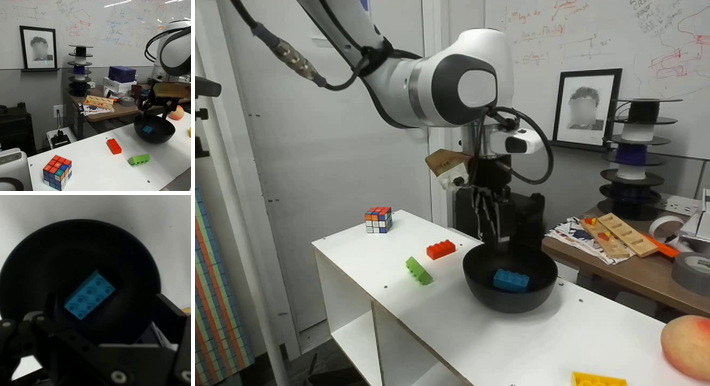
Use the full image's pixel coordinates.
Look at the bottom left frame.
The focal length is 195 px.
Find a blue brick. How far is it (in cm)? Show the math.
Location: (90, 296)
Endpoints: (71, 313), (105, 279)
Span in pixels = √((105 - 71)² + (313 - 279)²) = 48 px
Real span ≈ 6.0 cm
Depth = focal length × real span / span in pixels = 195 × 6.0 / 48 = 24.4 cm
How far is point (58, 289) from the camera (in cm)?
25.2
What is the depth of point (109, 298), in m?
0.243
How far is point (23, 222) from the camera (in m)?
0.229
